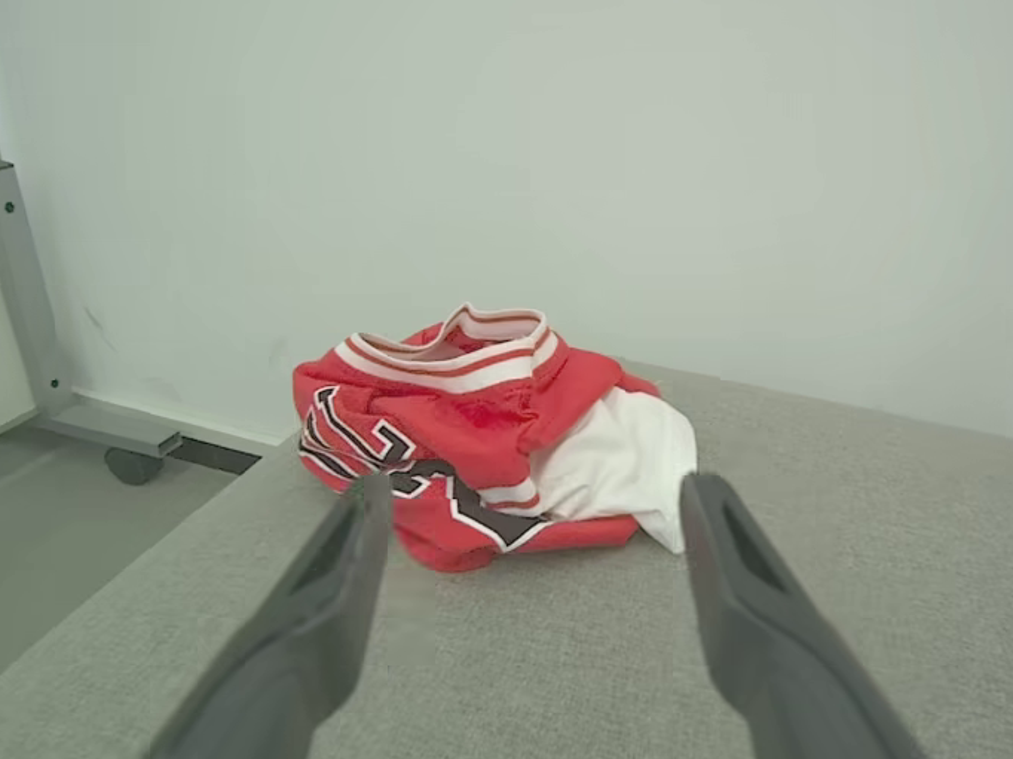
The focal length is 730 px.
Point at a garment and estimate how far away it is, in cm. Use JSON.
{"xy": [533, 444], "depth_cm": 29.1}
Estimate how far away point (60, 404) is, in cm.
90.3
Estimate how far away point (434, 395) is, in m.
0.335
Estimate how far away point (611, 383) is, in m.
0.359
